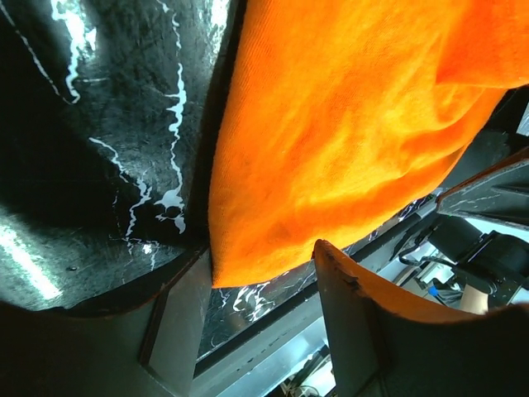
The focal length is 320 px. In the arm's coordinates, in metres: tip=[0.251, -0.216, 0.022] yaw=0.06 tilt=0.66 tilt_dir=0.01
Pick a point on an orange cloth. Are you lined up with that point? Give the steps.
Orange cloth: pixel (359, 99)
Going straight down, the gripper lands at: (261, 243)
Error right in the image ~ 0.049 m
Error up in the image ~ 0.056 m
Image right, in the arm's axes = (cos(yaw), sin(yaw)) = (cos(0.06), sin(0.06)) = (0.998, 0.060)
Image up, in the arm's axes = (-sin(yaw), cos(yaw)) = (-0.060, 0.998)
Move = error right * image right + error up * image up = 0.049 * (0.998, 0.060) + 0.056 * (-0.060, 0.998) = (0.046, 0.059) m
Target = tip + move = (0.251, -0.216) + (0.046, 0.059) = (0.297, -0.157) m
Distance to move = sqrt(0.046**2 + 0.059**2) = 0.075 m
Lined up (within 0.02 m)? 0.075 >= 0.02, so no
